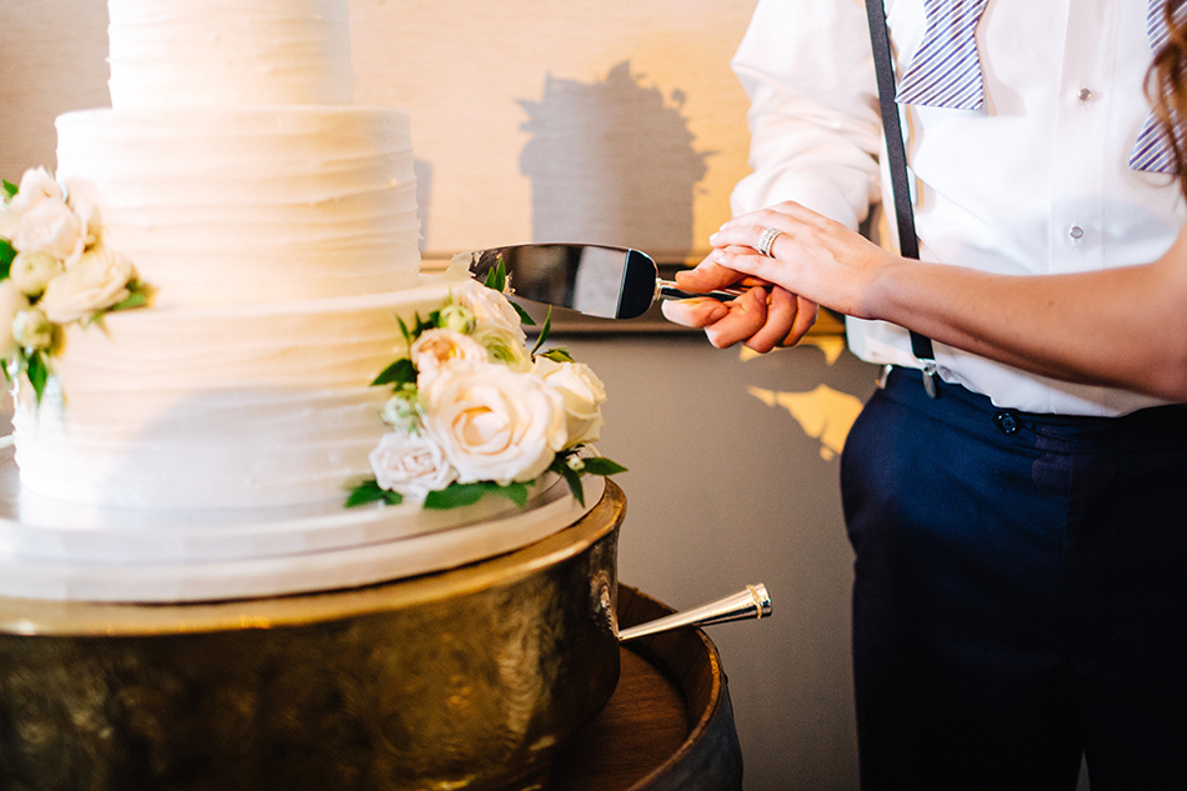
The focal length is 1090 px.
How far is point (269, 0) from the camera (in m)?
0.705
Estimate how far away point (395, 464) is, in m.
0.677
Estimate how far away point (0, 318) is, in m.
0.671
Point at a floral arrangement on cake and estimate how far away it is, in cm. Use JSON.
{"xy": [482, 406], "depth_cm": 67.4}
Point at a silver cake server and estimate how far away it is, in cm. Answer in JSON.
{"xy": [586, 279], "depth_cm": 91.7}
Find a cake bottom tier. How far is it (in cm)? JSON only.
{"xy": [216, 402], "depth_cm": 66.5}
